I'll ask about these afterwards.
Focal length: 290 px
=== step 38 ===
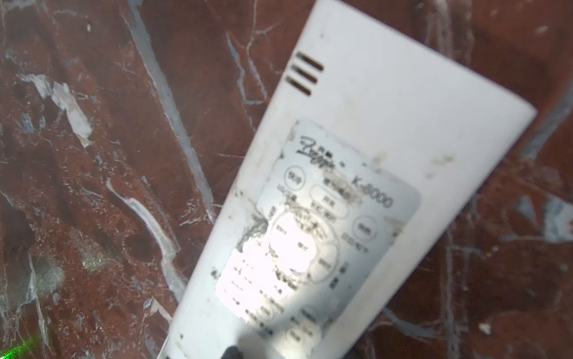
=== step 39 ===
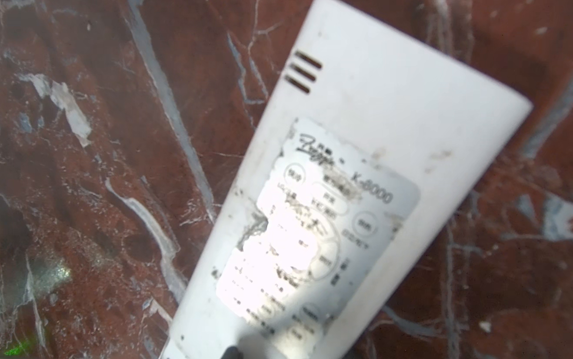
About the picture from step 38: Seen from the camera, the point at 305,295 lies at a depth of 8.1 centimetres.
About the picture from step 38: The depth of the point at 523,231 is 7.4 centimetres.
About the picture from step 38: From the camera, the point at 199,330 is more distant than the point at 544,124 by 2.8 centimetres.
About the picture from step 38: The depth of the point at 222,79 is 10.4 centimetres.
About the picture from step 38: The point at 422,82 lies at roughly 6.4 centimetres from the camera.
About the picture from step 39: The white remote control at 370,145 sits 7.1 centimetres from the camera.
